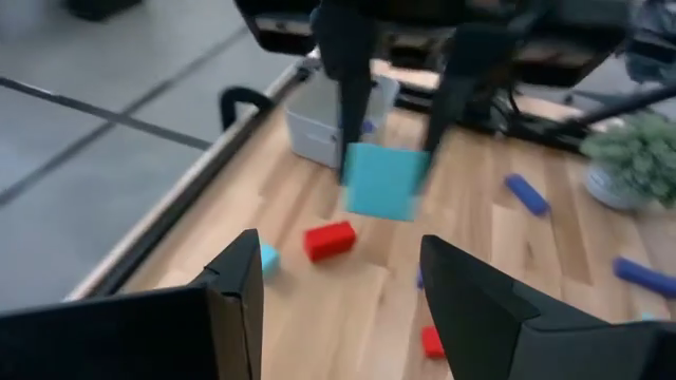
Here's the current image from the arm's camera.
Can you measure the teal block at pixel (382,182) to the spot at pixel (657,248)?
584 millimetres
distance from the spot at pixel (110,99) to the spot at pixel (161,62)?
518 millimetres
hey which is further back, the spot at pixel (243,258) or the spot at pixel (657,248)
The spot at pixel (657,248)
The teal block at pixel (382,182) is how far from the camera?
139 millimetres
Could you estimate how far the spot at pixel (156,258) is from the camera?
407 millimetres
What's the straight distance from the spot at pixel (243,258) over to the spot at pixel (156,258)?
390 millimetres
